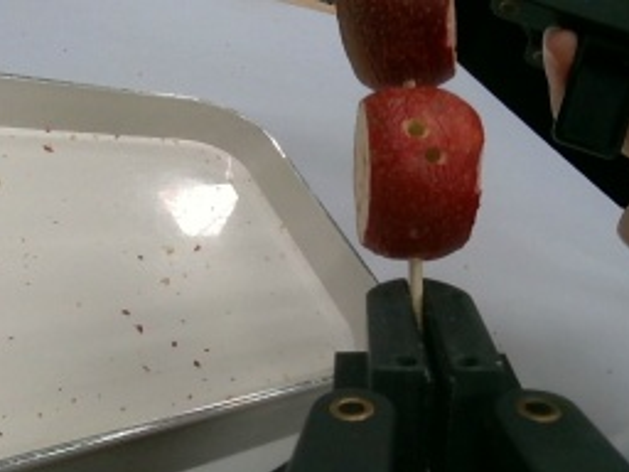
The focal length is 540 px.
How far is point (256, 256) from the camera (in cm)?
20.2
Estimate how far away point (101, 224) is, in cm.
17.9
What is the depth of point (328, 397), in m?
0.073
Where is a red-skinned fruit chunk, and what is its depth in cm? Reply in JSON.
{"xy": [418, 126], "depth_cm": 8.4}
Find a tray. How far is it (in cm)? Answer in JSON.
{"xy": [106, 279], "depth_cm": 16.4}
